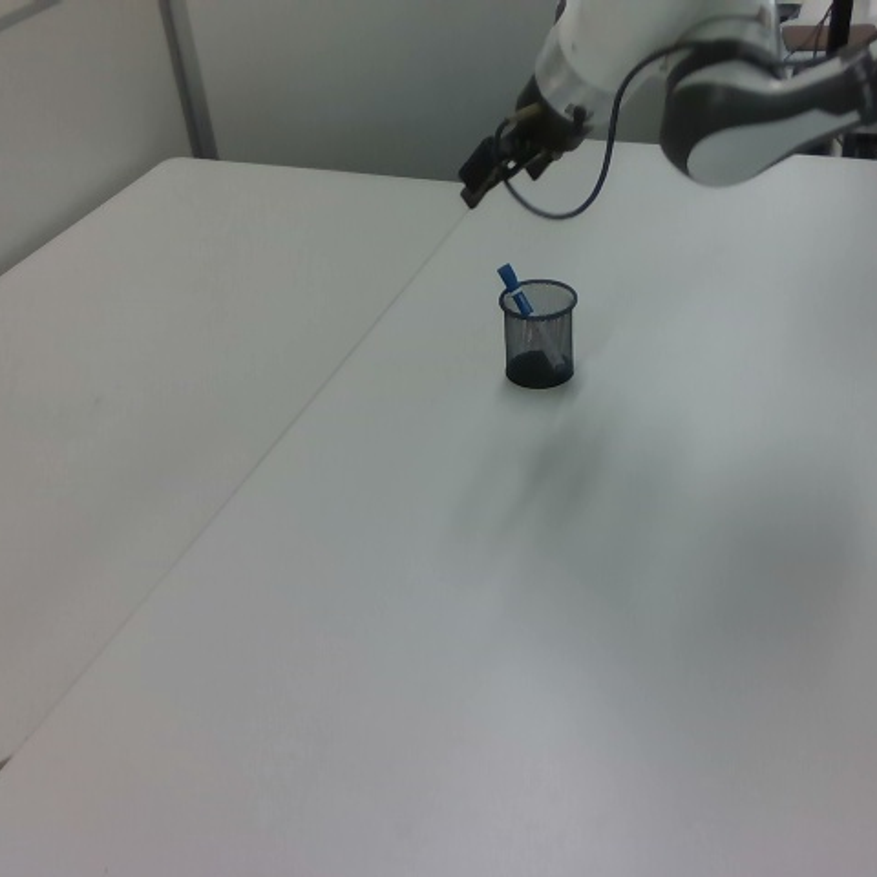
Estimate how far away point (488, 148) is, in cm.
103.7
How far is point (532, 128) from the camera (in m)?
1.03
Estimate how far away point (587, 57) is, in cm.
93.1
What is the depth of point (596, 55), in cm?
92.5
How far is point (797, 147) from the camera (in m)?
0.89
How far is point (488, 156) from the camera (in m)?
1.04
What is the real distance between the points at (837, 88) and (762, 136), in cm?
6.4
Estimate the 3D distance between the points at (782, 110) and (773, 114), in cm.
0.7
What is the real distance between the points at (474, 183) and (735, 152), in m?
0.28
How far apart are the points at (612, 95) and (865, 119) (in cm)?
20.9
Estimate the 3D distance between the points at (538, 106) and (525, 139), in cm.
3.8
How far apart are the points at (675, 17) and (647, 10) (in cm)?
2.3
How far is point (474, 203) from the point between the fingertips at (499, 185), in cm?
5.0
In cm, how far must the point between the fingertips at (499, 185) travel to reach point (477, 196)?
5.4
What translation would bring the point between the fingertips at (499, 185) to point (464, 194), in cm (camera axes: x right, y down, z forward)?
-3.6, 1.8, -3.7
